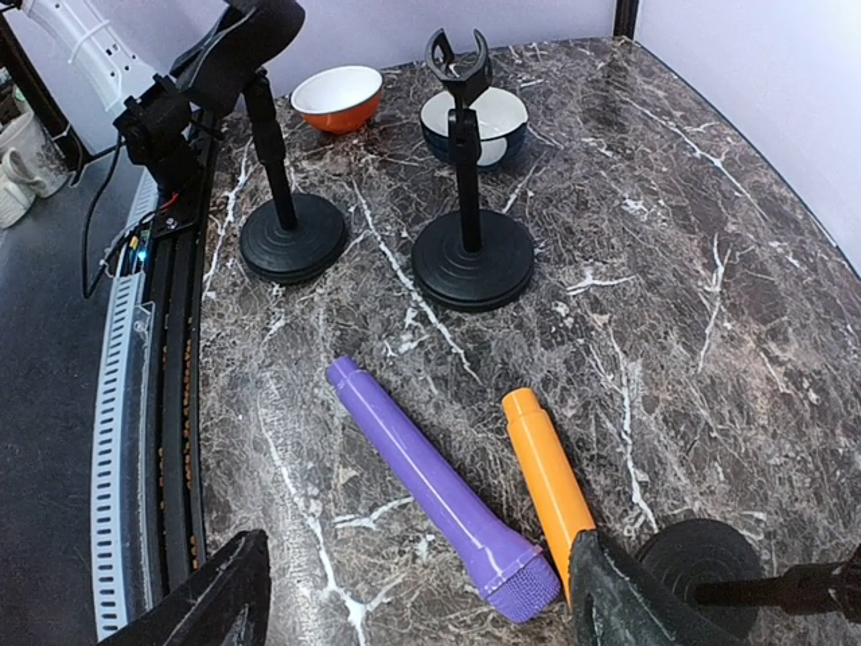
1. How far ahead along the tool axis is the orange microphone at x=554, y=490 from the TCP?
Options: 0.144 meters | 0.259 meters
0.144 meters
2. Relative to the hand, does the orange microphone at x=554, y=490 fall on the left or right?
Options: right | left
right
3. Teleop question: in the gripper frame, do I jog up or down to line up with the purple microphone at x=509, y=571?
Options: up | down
down
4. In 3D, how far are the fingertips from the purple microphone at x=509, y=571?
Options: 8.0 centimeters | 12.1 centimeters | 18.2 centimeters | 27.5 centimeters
18.2 centimeters
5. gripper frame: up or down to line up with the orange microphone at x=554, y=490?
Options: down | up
down
